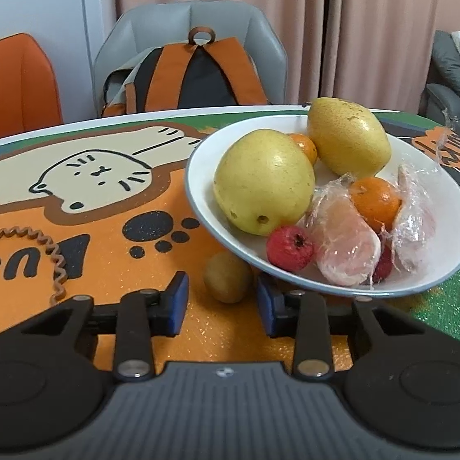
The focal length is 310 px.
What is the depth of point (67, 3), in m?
0.695
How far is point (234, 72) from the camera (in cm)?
61.0
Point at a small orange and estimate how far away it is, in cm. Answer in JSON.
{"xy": [376, 199], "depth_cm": 17.2}
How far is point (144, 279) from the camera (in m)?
0.176
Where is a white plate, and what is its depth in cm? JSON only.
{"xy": [452, 242], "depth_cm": 15.0}
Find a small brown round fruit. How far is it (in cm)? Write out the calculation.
Location: (227, 274)
Edges: (206, 264), (247, 291)
Size in pixels = √((247 − 206)² + (291 − 264)²) = 49 px
Real size ≈ 2.6 cm
Depth = focal length × real size / size in pixels = 310 × 2.6 / 49 = 16.4 cm
